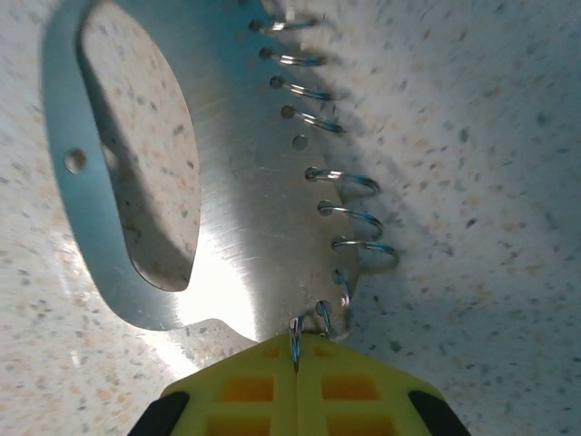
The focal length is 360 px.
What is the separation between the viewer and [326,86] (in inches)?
4.74

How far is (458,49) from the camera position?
11.9 centimetres

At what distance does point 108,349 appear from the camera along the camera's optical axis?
122 millimetres

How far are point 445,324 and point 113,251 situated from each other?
0.12 meters

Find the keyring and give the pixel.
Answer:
(354,179)

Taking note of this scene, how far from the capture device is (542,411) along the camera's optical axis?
0.12 metres

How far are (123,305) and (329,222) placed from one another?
0.248ft

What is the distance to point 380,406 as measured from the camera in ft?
0.20

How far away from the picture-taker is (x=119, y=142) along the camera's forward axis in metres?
0.12

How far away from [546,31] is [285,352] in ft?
0.44

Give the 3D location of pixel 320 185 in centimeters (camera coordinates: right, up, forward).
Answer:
(1.0, 1.2, 11.8)

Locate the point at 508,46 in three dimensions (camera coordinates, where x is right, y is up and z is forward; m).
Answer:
(0.073, 0.059, 0.118)

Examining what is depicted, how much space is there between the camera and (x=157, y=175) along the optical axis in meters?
0.12

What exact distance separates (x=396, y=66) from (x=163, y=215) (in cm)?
9.4

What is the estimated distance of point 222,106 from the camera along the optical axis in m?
0.12
